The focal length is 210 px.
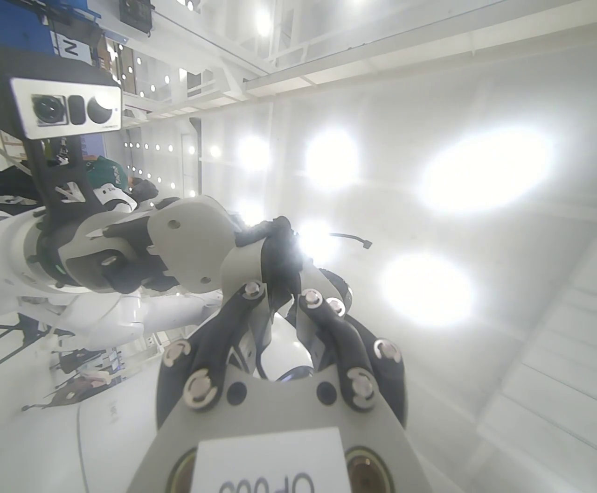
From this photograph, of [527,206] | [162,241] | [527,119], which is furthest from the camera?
[527,206]

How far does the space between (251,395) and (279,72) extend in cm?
550.1

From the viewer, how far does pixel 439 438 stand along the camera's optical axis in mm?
3550

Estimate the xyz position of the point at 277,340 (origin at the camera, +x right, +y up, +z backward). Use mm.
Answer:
(-22, -215, -468)

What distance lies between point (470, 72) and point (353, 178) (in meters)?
1.97

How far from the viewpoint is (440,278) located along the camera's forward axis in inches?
136.12

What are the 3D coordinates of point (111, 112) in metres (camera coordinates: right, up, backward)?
(-0.115, 0.086, -0.136)

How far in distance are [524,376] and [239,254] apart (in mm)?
4982

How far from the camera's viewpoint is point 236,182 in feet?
17.30

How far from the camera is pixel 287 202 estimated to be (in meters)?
4.63

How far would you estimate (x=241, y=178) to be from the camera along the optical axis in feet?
16.94

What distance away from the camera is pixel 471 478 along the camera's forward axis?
331.2cm

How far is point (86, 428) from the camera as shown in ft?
1.02

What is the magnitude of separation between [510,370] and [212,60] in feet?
25.01

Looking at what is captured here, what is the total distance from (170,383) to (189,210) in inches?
3.28

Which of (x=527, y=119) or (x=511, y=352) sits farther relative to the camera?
(x=511, y=352)

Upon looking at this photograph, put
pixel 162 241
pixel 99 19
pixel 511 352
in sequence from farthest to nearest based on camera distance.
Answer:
pixel 99 19 → pixel 511 352 → pixel 162 241

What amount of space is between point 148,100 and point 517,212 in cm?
790.2

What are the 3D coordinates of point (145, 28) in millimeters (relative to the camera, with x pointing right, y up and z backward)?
(-2614, 3980, -3827)

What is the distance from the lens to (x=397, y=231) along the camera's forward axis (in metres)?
3.57

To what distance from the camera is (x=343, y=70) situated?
3.68 meters

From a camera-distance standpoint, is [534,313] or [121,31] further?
[121,31]
